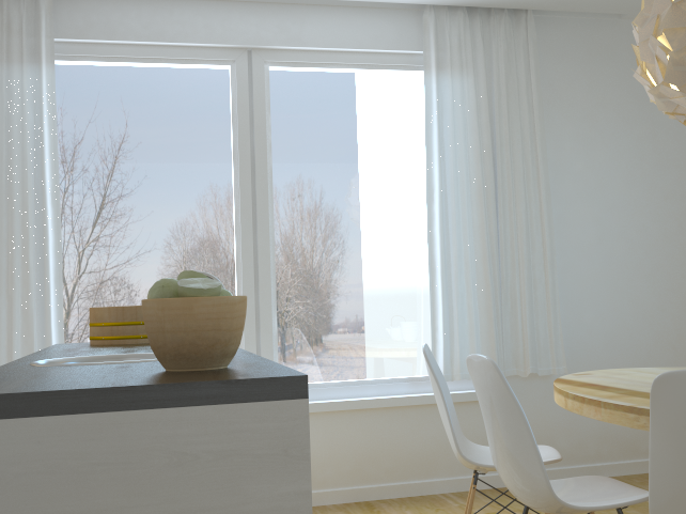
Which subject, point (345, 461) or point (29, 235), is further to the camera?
point (345, 461)

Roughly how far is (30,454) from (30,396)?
0.09 metres

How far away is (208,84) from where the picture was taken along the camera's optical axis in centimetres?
514

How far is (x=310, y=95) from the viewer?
5253 millimetres

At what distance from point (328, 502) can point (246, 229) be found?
1.52 meters

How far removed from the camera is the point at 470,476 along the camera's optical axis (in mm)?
5228

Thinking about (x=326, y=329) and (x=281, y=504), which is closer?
(x=281, y=504)

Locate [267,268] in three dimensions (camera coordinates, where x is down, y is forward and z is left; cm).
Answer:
(6, 512, 40)

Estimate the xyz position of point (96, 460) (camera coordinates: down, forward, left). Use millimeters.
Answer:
(323, 1544, 391)

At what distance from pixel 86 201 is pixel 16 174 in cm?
38

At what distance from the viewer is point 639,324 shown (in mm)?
5487

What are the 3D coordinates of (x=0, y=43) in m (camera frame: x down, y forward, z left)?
(-1.06, 4.79, 1.69)

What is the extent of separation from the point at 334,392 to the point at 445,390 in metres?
1.54

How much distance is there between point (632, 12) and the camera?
544 cm

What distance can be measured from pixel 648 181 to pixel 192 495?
4.57m

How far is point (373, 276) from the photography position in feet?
17.3

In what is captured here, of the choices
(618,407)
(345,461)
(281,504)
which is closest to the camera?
(281,504)

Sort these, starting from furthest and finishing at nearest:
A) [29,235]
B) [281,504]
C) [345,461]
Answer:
1. [345,461]
2. [29,235]
3. [281,504]

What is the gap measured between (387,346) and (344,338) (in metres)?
0.25

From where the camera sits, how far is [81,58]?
5.00m

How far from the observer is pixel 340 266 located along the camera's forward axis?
5238mm

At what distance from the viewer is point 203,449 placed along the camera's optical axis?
5.18ft

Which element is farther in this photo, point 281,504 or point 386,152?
point 386,152
